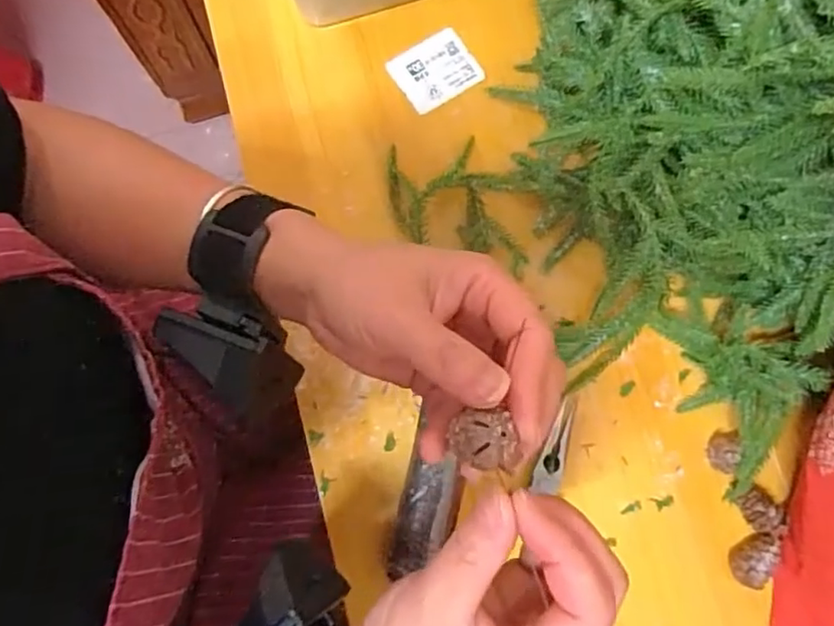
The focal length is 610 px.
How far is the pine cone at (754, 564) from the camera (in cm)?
38.2
